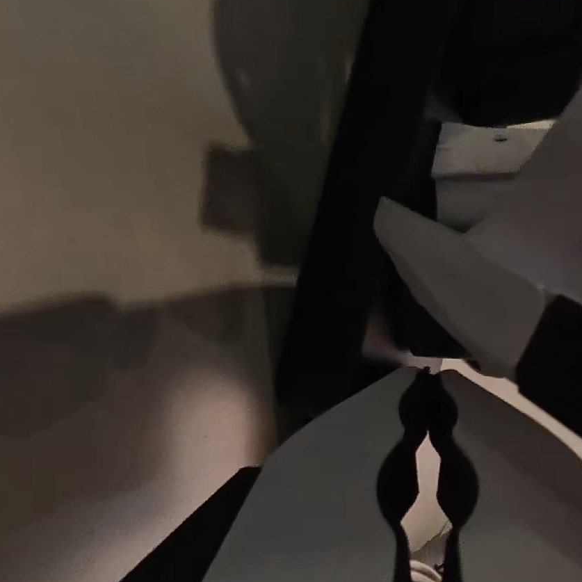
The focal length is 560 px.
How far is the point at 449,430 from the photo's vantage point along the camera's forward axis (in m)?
0.104

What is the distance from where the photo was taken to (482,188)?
0.411ft

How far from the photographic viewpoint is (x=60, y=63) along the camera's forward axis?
10.6 cm

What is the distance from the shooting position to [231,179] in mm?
129

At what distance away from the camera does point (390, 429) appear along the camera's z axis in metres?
0.103
